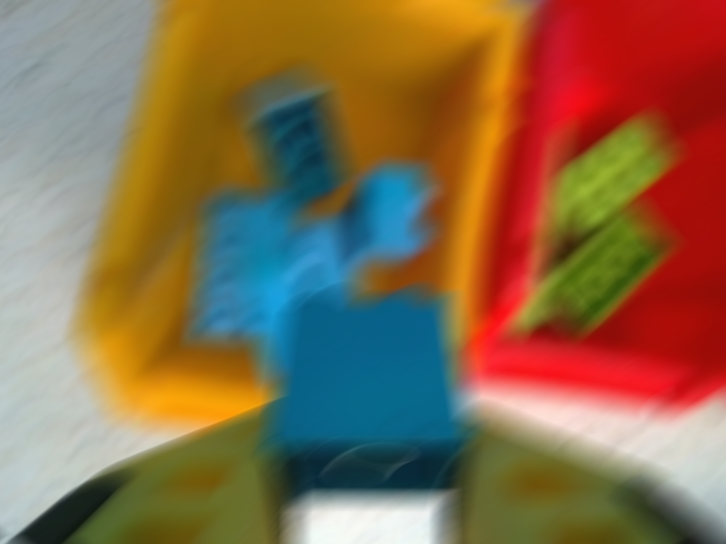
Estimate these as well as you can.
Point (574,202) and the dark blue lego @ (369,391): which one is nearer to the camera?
dark blue lego @ (369,391)
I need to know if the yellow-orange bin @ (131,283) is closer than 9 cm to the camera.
no
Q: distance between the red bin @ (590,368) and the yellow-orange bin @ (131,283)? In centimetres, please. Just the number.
18.4
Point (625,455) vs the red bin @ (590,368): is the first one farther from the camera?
yes
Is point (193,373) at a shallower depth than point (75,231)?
yes
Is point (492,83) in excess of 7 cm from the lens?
yes
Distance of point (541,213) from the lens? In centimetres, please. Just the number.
15.3
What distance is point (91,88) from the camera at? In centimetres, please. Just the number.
20.9
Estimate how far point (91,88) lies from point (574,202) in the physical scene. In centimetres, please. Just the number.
23.9
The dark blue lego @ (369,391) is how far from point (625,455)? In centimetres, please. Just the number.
22.7
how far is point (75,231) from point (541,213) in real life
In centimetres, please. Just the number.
20.3
